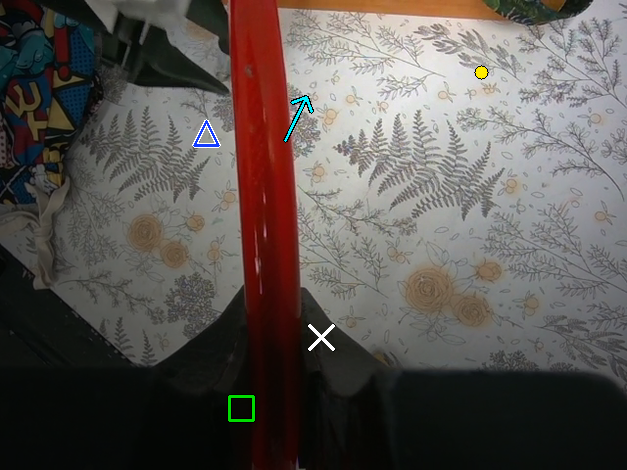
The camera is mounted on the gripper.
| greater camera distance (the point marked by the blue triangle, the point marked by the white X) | The point marked by the blue triangle. |
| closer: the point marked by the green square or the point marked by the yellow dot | The point marked by the green square. |
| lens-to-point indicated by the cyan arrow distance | 43.5 cm. |
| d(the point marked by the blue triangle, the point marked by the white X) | 38.8 cm. |
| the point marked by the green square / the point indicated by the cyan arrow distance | 39.6 cm. |
